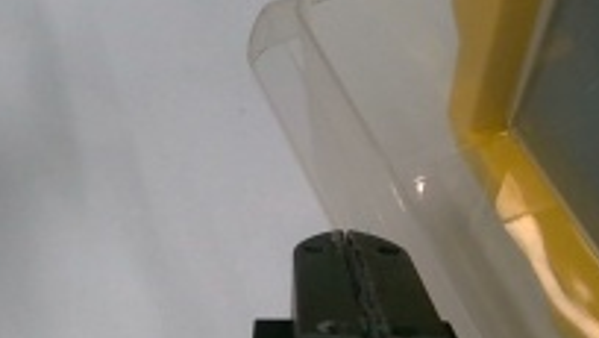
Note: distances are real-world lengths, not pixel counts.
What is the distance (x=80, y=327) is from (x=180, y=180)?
64 millimetres

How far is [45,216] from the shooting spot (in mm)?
236

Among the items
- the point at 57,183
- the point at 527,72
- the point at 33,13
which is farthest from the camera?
the point at 33,13

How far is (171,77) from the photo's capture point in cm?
26.8

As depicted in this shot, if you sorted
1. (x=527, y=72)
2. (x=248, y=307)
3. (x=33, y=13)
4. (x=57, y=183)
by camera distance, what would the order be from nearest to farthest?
(x=527, y=72) → (x=248, y=307) → (x=57, y=183) → (x=33, y=13)

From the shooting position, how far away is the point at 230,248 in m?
0.223

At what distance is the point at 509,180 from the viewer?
202 millimetres

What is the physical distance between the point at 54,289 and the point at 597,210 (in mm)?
176

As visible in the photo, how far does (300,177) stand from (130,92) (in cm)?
8.3

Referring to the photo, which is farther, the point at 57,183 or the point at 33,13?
the point at 33,13

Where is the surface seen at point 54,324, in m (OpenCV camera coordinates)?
(-0.084, 0.053, 0.212)

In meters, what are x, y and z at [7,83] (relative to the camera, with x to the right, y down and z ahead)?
(-0.125, -0.036, 0.274)

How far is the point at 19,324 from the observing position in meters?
0.213

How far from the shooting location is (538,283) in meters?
0.190

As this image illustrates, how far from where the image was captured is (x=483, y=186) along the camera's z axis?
0.206 metres

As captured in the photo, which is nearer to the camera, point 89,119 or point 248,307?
point 248,307

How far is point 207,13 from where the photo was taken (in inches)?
11.28

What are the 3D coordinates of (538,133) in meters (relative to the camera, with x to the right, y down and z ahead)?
(0.070, -0.010, 0.192)

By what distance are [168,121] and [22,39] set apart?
87 mm

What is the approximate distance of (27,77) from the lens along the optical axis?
0.275 metres

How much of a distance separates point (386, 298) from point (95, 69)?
0.730 feet
